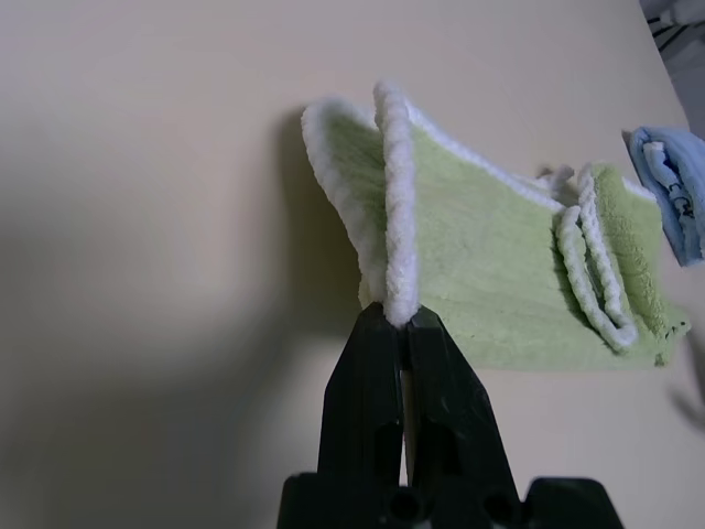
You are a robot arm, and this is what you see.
lens-to-pixel column 100, row 144 distance: 15cm
3D dist pixel column 562, row 244 to pixel column 100, row 144: 25cm
pixel column 52, row 193-pixel column 416, row 410 closer to camera: pixel column 416, row 410
